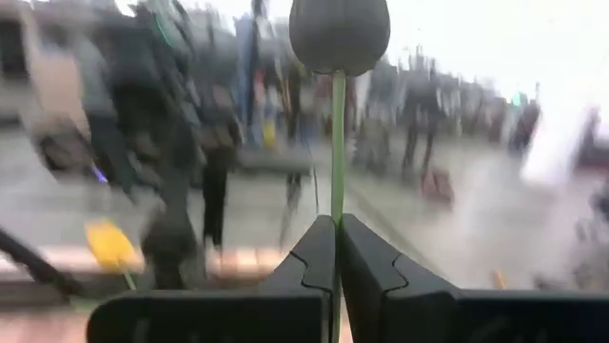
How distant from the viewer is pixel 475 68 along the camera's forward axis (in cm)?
410.7

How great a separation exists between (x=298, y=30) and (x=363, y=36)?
0.85 inches

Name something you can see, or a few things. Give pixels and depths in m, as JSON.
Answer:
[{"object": "dark tulip", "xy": [340, 33], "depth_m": 0.098}]

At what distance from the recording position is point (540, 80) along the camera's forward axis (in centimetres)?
408.7

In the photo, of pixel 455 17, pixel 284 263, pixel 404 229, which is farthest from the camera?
pixel 455 17

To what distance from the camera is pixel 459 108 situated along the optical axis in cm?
425.8

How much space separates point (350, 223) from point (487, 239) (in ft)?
11.682

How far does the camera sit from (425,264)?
253.2 cm

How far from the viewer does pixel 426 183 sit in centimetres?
406.5

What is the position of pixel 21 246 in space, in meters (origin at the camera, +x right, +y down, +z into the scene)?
(-0.450, 0.117, 0.487)

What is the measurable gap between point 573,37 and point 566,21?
8.81 inches

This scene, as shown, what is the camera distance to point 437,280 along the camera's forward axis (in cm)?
6.2

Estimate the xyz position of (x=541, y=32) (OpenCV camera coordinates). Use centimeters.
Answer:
(304.8, -180.0, 394.8)

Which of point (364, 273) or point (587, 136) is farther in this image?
point (587, 136)

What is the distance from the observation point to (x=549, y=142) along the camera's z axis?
13.769 feet

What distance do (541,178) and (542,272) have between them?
86.46 inches

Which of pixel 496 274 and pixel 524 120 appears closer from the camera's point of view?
pixel 496 274

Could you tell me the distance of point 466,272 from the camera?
8.198ft
